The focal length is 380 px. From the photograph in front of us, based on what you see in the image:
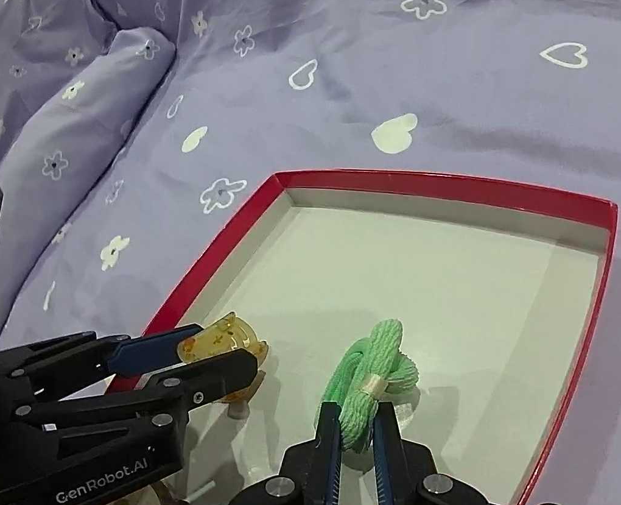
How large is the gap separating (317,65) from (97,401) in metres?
0.33

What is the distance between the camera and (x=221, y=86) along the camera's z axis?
435 mm

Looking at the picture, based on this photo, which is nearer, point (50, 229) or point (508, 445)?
point (508, 445)

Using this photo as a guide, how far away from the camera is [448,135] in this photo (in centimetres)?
22.6

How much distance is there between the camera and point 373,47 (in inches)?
11.75

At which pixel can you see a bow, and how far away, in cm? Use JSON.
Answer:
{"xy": [372, 380], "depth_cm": 11.5}

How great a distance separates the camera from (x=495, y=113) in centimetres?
20.7

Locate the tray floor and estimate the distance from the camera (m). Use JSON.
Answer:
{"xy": [467, 276], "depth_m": 0.155}

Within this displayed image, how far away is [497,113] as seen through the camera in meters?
0.21

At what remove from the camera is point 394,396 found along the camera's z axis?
0.437ft

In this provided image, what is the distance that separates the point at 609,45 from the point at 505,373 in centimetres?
25.2

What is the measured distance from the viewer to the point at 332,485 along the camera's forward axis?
0.07 meters

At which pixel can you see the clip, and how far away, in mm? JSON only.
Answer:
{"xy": [219, 340], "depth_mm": 175}

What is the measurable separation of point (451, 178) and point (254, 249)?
13.5 cm

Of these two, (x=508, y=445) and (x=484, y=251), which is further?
(x=484, y=251)

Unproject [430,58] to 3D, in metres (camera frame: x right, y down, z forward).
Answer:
(0.090, -0.160, 0.262)

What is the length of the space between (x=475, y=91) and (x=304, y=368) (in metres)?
0.21

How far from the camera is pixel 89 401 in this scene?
10.9 cm

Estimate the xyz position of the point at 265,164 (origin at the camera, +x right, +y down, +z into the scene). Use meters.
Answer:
(-0.037, -0.072, 0.299)

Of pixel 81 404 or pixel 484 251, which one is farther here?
pixel 484 251

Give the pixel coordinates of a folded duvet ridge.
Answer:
[58,100]
